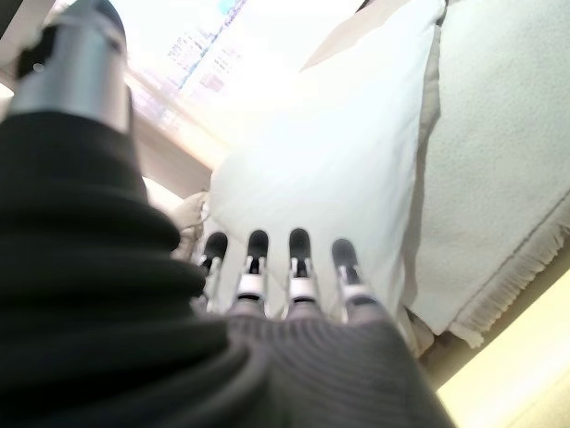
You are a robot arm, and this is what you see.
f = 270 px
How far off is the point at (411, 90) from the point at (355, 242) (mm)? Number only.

326

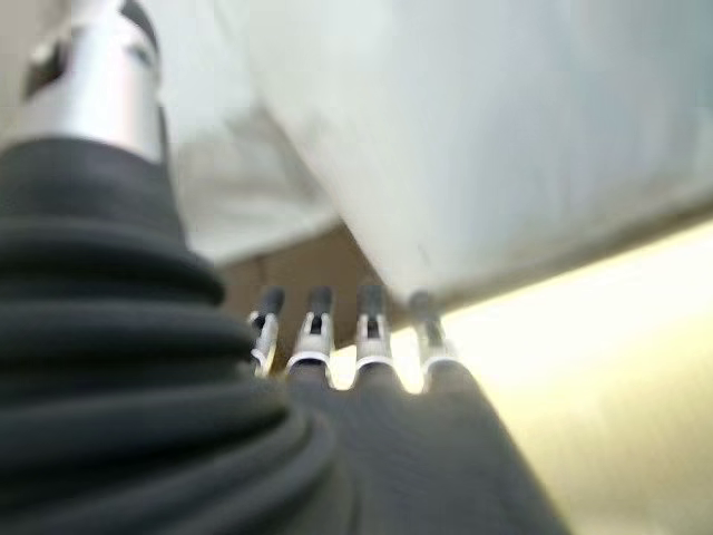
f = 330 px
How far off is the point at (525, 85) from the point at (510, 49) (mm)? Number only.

26

